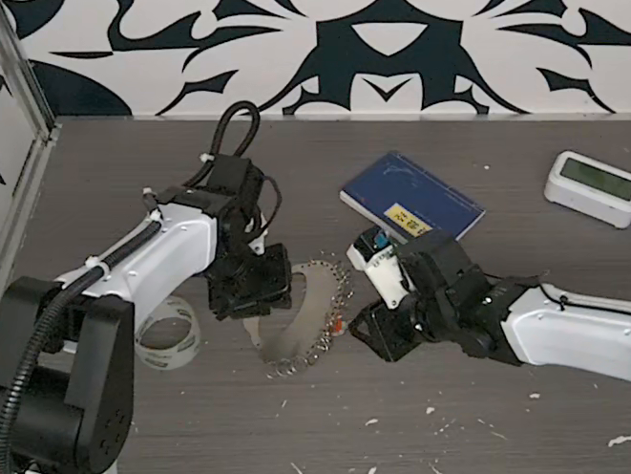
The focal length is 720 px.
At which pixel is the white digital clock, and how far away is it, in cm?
(613, 195), 107.2 cm
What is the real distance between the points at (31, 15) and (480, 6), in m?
0.688
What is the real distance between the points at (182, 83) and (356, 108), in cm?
29.8
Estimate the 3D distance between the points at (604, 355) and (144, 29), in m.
0.863
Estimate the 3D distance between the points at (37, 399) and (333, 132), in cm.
80.8
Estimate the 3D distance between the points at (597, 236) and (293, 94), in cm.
54.4
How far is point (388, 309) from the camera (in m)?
0.830
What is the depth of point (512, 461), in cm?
87.3
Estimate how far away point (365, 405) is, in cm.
91.6
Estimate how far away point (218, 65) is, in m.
1.185
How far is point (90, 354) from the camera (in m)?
0.498
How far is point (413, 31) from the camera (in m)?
1.134
